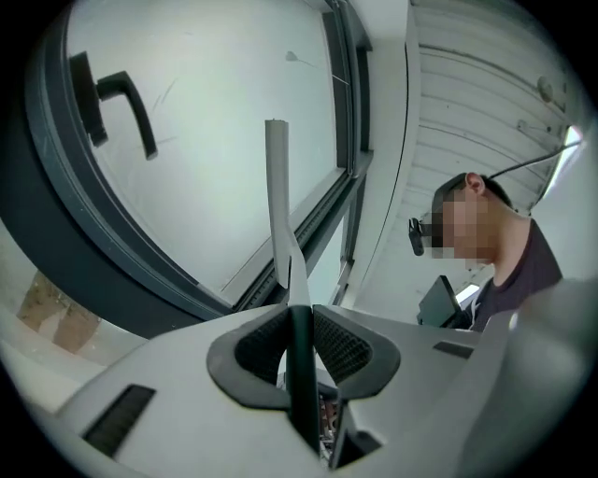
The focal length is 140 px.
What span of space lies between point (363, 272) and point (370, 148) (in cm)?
207.2

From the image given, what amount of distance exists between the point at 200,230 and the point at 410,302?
3882 mm

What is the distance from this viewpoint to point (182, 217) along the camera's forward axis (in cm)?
19.2

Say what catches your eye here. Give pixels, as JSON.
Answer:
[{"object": "squeegee", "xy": [277, 197]}, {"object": "slim dark handle", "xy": [303, 373]}]

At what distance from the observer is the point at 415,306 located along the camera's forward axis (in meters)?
2.559

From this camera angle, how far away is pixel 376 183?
1.370 meters

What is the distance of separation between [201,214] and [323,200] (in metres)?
0.388

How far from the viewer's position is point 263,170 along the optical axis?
0.313m

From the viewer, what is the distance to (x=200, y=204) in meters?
0.214

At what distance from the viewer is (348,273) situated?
87.70 inches

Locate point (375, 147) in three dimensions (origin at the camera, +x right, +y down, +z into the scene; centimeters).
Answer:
(72.4, -87.3, 112.9)

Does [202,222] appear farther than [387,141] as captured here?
No

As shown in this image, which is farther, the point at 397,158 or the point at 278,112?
the point at 397,158

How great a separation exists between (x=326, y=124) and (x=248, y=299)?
0.674m

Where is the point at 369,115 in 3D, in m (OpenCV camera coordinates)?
(0.615, -1.083, 0.937)

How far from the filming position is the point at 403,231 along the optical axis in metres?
1.718

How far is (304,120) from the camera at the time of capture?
15.02 inches

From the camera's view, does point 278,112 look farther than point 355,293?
No
